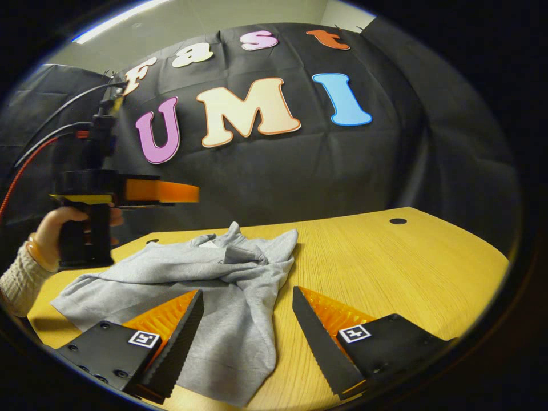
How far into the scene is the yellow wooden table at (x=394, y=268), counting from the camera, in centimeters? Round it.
~24 centimeters
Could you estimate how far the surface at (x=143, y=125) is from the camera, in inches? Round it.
~25 inches
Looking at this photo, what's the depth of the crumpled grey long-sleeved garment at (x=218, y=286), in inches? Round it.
~10 inches
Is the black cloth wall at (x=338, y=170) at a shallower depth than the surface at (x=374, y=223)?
nope
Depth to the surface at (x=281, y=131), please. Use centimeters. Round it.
~59 centimeters
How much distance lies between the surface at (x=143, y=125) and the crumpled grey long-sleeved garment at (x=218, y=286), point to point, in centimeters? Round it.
~87 centimeters
